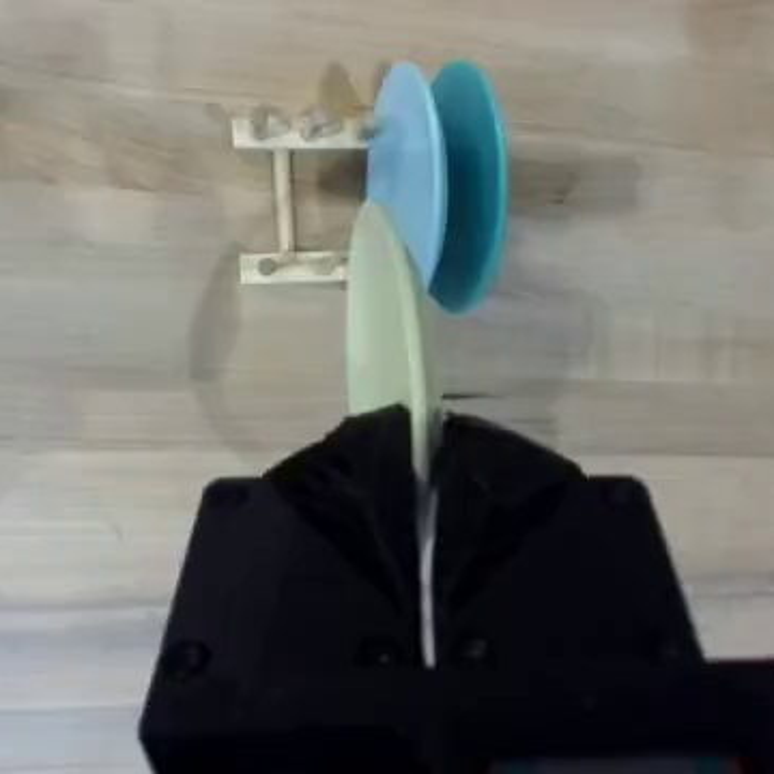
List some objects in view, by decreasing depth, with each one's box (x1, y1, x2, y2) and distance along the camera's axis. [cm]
- light blue plate: [368, 62, 447, 288]; 35.3 cm
- teal plate: [426, 60, 507, 314]; 33.9 cm

